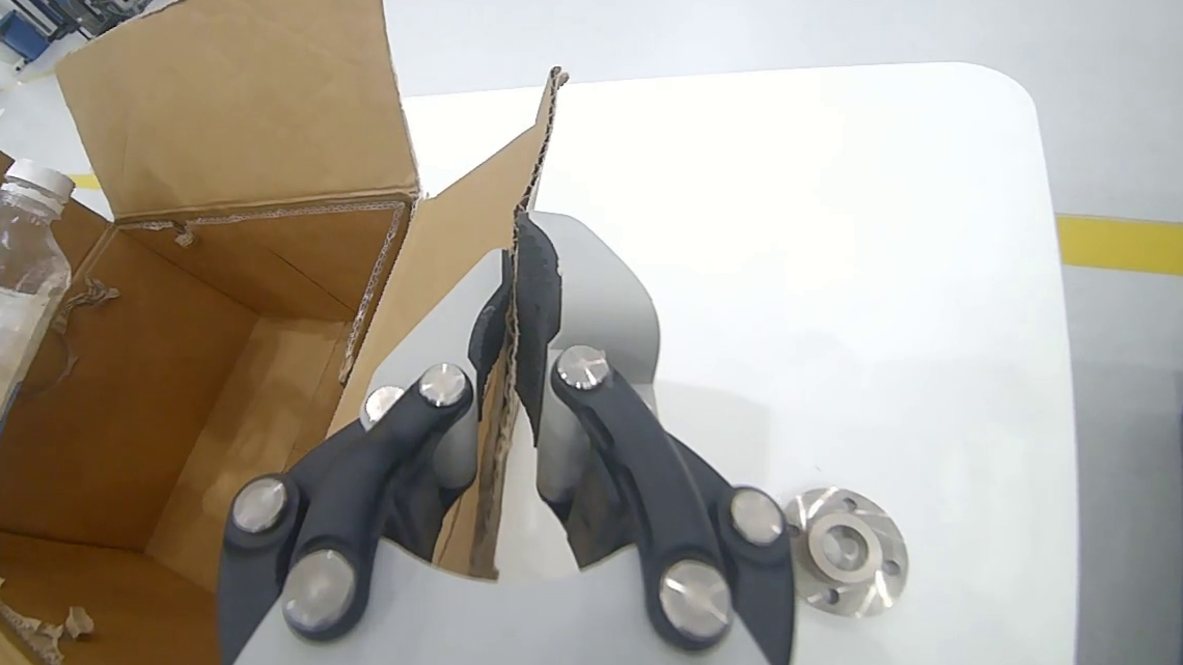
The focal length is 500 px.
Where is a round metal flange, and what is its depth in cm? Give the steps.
Pixel: (849, 552)
Opposite edges: (841, 489), (857, 617)
Size in pixels = √((857 − 841)² + (617 − 489)²) = 129 px
True size ≈ 5.5 cm
Distance = focal length × true size ÷ size in pixels = 500 × 5.5 ÷ 129 = 21.3 cm
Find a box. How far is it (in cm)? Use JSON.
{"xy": [272, 248], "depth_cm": 34.0}
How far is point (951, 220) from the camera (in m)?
0.287
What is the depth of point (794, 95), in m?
0.380
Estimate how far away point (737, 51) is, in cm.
129.3
